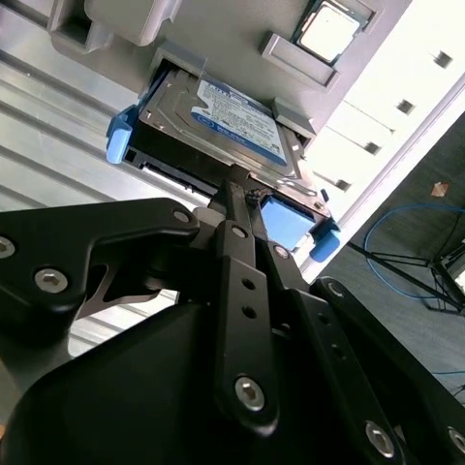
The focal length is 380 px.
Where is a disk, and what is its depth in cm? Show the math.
Position in the image: (217, 121)
Edge pixels: (157, 89), (307, 167)
Apparent size = sqrt((307 - 157)**2 + (167 - 89)**2) = 169 px
Actual size ~ 9.5 cm
Depth = focal length * actual size / apparent size = 380 * 9.5 / 169 = 21.4 cm
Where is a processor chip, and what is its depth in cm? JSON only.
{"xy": [329, 30], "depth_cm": 26.3}
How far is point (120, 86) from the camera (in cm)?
30.5
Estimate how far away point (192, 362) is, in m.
0.07
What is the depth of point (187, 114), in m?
0.19
